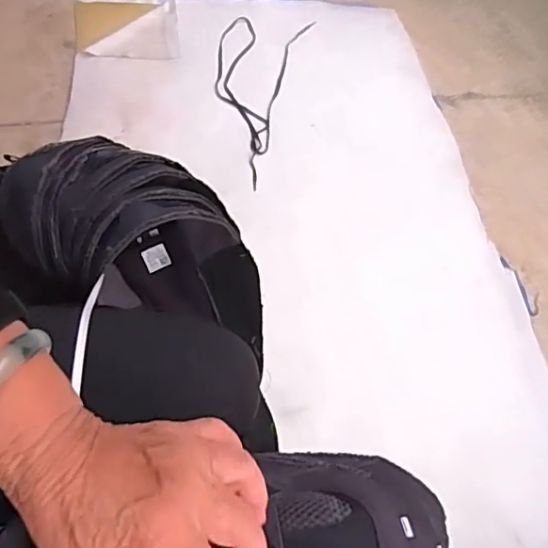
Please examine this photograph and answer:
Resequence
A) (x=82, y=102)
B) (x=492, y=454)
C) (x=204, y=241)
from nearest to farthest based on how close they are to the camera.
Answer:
(x=204, y=241)
(x=492, y=454)
(x=82, y=102)

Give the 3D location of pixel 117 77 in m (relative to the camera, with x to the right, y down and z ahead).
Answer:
(-0.325, -0.407, 1.060)

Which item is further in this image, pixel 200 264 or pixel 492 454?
pixel 492 454

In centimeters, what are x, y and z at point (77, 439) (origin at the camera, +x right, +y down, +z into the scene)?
(-9.7, 7.7, 27.9)

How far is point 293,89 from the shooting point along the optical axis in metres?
1.101

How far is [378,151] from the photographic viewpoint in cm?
103.5

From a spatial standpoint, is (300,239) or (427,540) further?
(300,239)

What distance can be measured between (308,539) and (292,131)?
0.817 meters

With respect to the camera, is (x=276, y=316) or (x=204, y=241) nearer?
(x=204, y=241)

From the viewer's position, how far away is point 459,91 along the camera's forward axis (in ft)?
3.827

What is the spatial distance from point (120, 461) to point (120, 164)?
0.349 m

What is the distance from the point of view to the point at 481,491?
2.624 feet

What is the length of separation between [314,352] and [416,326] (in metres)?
0.173

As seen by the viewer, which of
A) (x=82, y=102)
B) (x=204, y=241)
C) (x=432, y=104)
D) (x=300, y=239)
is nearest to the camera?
(x=204, y=241)

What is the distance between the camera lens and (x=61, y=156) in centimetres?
56.0

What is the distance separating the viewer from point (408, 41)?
3.959 ft

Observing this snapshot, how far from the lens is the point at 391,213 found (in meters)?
0.962

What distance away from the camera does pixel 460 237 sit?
3.173 ft

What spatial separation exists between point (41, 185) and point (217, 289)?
22.0cm

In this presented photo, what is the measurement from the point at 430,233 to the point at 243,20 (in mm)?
649

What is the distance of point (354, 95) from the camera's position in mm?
1103

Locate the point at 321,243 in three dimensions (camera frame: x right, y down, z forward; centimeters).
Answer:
(7.5, -5.8, 91.5)

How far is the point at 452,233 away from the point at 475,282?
0.088 metres
